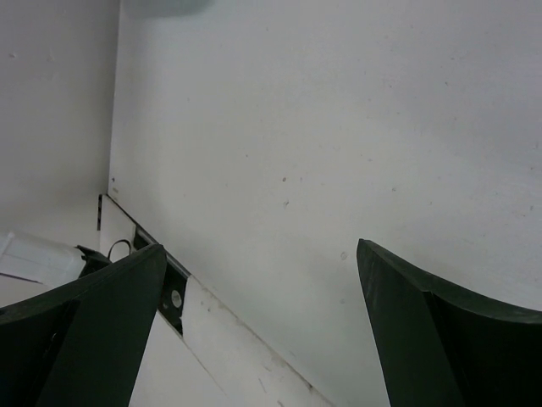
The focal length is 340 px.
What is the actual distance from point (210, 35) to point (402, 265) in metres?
0.440

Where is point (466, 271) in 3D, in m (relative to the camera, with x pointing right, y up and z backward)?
(0.145, -0.049, -0.248)

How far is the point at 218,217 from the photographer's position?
1.524 feet

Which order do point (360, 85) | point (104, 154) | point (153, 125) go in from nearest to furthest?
point (360, 85) → point (153, 125) → point (104, 154)

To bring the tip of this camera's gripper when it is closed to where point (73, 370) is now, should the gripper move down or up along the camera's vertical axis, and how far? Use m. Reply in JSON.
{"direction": "down", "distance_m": 0.021}

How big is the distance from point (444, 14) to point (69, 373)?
303 mm

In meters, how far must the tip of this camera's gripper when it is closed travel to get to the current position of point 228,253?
0.315

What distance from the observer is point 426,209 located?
10.47 inches

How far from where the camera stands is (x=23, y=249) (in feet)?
1.454

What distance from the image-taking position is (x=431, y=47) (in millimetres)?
253

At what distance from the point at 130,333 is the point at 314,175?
25.8 centimetres

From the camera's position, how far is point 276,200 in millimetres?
384

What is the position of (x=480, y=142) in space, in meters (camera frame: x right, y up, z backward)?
(0.148, 0.045, -0.235)

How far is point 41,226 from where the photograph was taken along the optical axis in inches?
28.40

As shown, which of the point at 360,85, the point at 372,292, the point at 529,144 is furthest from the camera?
the point at 360,85

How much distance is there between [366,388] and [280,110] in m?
0.295

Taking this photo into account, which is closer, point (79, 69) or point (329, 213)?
point (329, 213)

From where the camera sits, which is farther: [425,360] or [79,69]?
[79,69]

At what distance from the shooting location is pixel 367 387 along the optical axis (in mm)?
316

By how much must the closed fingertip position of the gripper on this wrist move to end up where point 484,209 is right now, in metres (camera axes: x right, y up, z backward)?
(0.157, 0.017, -0.088)

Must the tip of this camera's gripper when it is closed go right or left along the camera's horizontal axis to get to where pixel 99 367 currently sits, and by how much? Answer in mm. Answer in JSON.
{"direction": "left", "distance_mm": 43}

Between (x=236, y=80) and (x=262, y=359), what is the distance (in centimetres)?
35.0

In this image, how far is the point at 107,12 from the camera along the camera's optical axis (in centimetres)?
67.5

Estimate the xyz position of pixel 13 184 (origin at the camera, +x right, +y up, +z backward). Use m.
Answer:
(-0.519, 0.043, -0.663)

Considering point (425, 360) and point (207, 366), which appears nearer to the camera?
point (425, 360)

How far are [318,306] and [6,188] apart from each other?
66.8cm

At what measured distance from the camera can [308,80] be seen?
338 millimetres
